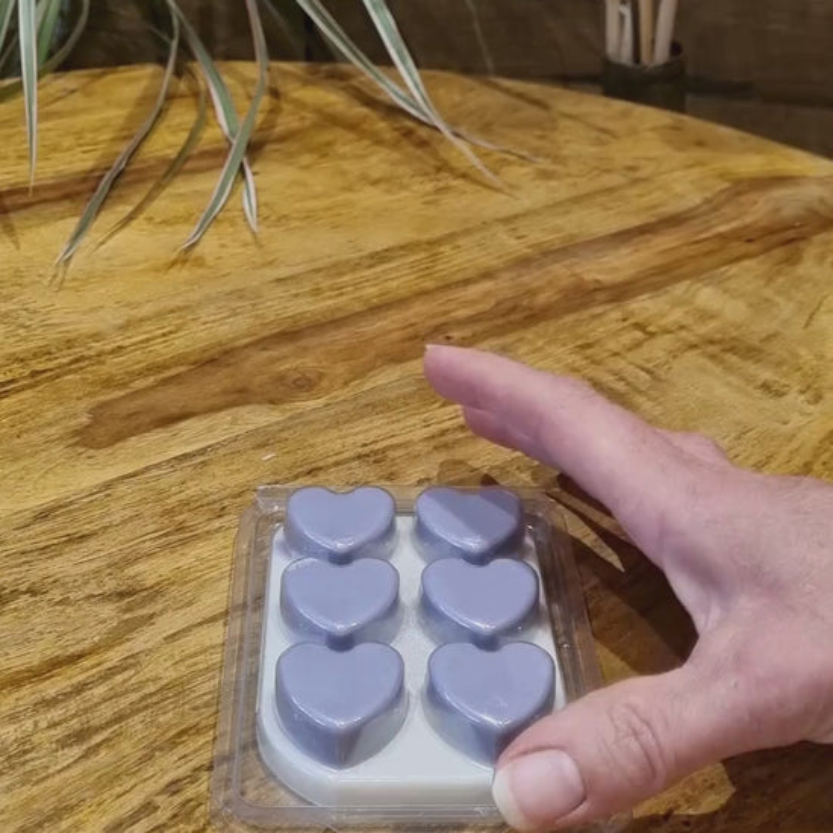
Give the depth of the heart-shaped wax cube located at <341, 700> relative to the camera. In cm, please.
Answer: about 45.8 cm
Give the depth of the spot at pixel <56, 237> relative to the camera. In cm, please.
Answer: about 66.3 cm
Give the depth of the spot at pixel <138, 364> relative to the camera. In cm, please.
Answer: about 59.6 cm
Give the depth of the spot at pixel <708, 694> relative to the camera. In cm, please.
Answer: about 44.1 cm
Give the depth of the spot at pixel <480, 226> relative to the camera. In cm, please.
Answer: about 68.2 cm
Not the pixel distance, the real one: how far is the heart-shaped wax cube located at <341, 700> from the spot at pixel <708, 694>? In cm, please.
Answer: about 9.2 cm
